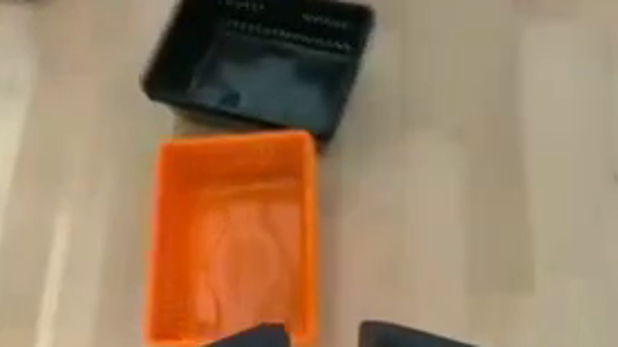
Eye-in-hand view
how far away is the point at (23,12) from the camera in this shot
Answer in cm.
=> 71.1 centimeters
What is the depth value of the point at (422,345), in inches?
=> 3.7 inches
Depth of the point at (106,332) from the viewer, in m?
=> 0.556 meters
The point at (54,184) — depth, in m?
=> 0.619 meters
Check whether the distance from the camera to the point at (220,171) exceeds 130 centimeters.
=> no
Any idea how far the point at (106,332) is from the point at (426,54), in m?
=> 0.352 meters
